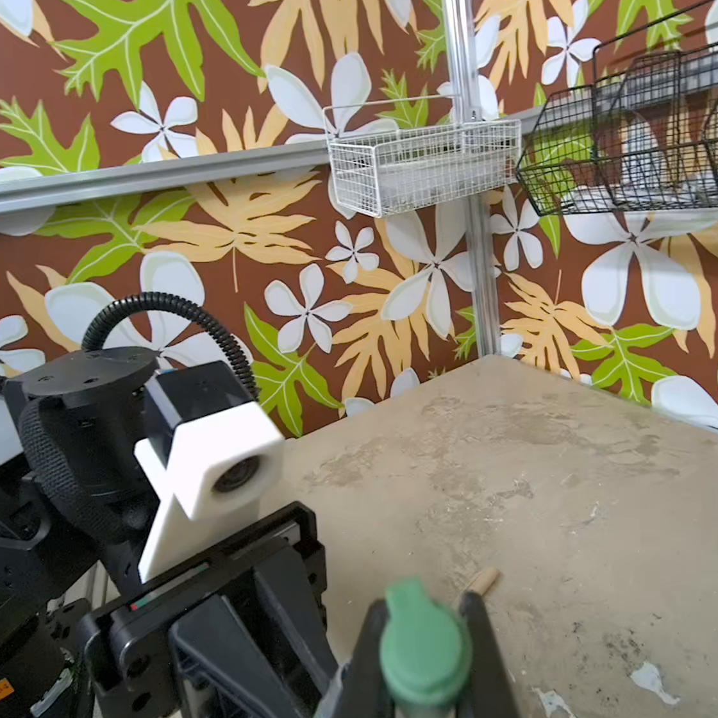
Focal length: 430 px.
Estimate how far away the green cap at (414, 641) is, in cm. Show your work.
Physical span ≈ 1.4 cm
Edges: (381, 638), (471, 647)
Span in pixels = √((471 - 381)² + (647 - 638)²) = 90 px
Depth = focal length · physical span / span in pixels = 430 · 1.4 / 90 = 6.7 cm
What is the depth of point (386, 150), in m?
0.714
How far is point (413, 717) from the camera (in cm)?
6.4
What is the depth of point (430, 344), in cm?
88.7
